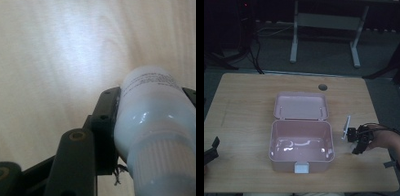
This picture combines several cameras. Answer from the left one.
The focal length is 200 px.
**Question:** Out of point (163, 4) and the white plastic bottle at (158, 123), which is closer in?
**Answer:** That would be the white plastic bottle at (158, 123).

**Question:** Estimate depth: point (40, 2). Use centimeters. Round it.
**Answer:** Roughly 13 cm.

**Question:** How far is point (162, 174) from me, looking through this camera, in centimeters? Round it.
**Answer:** Maybe 5 cm.

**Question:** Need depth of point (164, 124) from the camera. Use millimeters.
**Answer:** Around 65 mm.

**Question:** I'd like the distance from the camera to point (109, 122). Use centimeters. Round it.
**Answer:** 8 cm.

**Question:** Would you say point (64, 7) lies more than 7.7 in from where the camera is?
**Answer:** no

